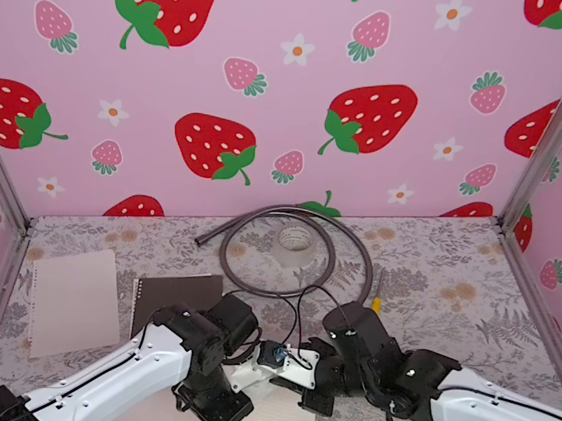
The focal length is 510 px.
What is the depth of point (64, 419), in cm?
46.2
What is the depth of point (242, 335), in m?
0.698
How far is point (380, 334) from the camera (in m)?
0.632
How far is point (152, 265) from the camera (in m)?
1.156
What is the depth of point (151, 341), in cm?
56.8
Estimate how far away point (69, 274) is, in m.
1.140
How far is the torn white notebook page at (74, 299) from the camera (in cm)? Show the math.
Actual span ≈ 18.0 cm
Opposite edges: (31, 300), (116, 298)
Apparent span = √((116 − 31)² + (300 − 298)²) = 85 px
Distance = focal length × actual span / apparent span = 510 × 18.0 / 85 = 108.0 cm
